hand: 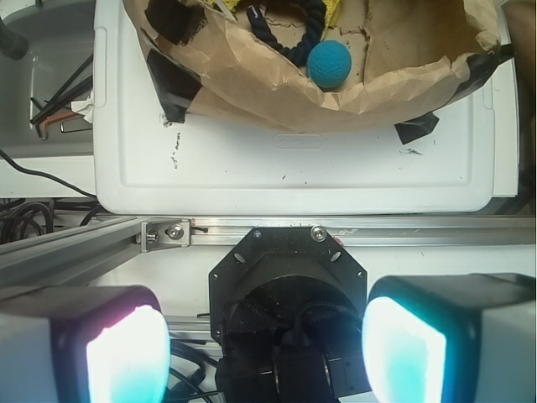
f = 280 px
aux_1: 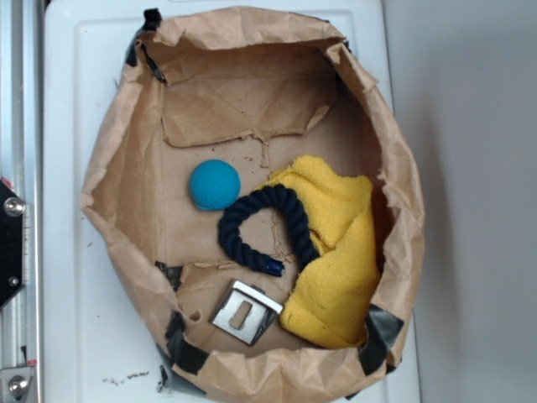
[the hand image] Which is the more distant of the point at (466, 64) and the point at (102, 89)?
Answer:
The point at (102, 89).
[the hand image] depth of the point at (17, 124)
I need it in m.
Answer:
0.312 metres.
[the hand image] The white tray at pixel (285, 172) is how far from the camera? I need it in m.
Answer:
0.288 metres.
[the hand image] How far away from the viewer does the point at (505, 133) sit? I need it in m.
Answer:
0.272 metres.
